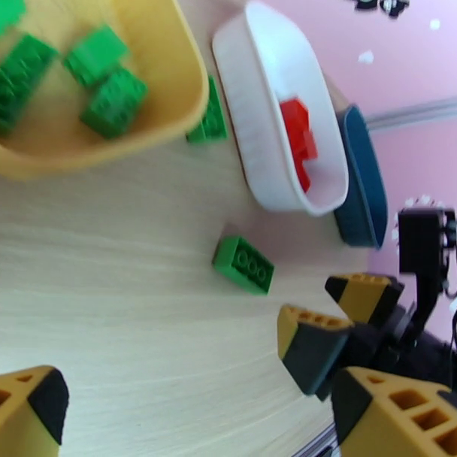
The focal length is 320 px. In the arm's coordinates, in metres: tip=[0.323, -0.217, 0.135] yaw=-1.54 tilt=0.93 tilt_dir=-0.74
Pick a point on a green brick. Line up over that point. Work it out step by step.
Green brick: at (237, 261)
Spot straight below the gripper: (61, 329)
Offset right in the image ≈ 0.147 m
Offset up in the image ≈ 0.051 m
Image right, in the arm's axes = (cos(yaw), sin(yaw)) = (cos(-1.54), sin(-1.54)) = (0.031, -1.000)
Image up, in the arm's axes = (-sin(yaw), cos(yaw)) = (1.000, 0.031)
Move = offset right * image right + offset up * image up = 0.147 * (0.031, -1.000) + 0.051 * (1.000, 0.031) = (0.056, -0.145) m
Target = tip + move = (0.323, -0.217) + (0.056, -0.145) = (0.379, -0.362) m
Length of the move = sqrt(0.056^2 + (-0.145)^2) = 0.155 m
Already lined up (within 0.02 m)? 0.155 >= 0.02, so no
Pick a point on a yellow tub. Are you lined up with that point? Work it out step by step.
Yellow tub: at (49, 141)
Spot straight below the gripper: (61, 329)
Offset right in the image ≈ -0.018 m
Offset up in the image ≈ 0.120 m
Image right, in the arm's axes = (cos(yaw), sin(yaw)) = (cos(-1.54), sin(-1.54)) = (0.031, -1.000)
Image up, in the arm's axes = (-sin(yaw), cos(yaw)) = (1.000, 0.031)
Move = offset right * image right + offset up * image up = -0.018 * (0.031, -1.000) + 0.120 * (1.000, 0.031) = (0.119, 0.022) m
Target = tip + move = (0.323, -0.217) + (0.119, 0.022) = (0.442, -0.195) m
Length of the move = sqrt(0.119^2 + 0.022^2) = 0.121 m
Lined up (within 0.02 m)? 0.121 >= 0.02, so no
